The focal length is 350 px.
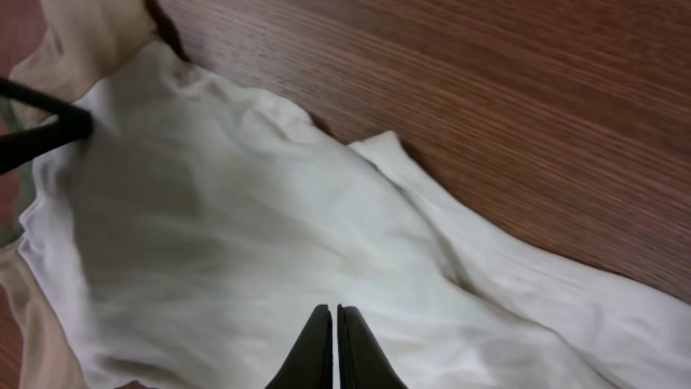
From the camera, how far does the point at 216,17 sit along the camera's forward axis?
0.20m

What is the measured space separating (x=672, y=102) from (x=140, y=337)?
1.003ft

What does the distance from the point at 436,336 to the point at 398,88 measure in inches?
4.97

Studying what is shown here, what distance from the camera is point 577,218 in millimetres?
158

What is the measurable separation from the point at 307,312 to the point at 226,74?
14.4 cm

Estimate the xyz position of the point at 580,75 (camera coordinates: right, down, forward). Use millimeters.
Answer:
(108, -54, 157)

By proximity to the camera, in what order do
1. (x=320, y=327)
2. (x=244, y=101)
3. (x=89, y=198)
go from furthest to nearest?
(x=89, y=198), (x=244, y=101), (x=320, y=327)

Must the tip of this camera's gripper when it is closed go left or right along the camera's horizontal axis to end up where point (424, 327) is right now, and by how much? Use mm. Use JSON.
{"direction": "right", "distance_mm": 42}

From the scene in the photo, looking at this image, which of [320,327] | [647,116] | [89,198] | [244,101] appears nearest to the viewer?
[320,327]

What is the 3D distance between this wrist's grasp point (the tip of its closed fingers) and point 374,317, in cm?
9.4

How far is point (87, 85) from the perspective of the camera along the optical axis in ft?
0.75

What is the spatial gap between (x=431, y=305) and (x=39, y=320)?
0.869 feet

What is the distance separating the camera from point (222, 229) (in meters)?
0.20

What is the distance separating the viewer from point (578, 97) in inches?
6.20

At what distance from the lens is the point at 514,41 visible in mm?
164

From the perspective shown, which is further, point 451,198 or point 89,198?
point 89,198

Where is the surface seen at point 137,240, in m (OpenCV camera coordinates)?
(-0.129, 0.030, 0.219)

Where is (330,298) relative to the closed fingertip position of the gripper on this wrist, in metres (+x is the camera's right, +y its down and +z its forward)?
(-0.006, 0.022, 0.094)

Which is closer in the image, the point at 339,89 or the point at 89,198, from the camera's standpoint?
the point at 339,89

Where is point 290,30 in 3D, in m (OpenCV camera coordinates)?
(-0.028, -0.090, 0.192)

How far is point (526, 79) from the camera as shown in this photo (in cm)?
16.3

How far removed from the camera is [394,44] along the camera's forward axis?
17.8 cm

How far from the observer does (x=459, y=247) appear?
17.1 cm

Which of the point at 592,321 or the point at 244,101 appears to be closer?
the point at 592,321

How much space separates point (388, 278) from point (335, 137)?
78mm

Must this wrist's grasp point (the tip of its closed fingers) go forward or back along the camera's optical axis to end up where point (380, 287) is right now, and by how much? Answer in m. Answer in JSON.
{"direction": "forward", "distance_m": 0.086}

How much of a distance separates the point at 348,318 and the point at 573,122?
143 millimetres
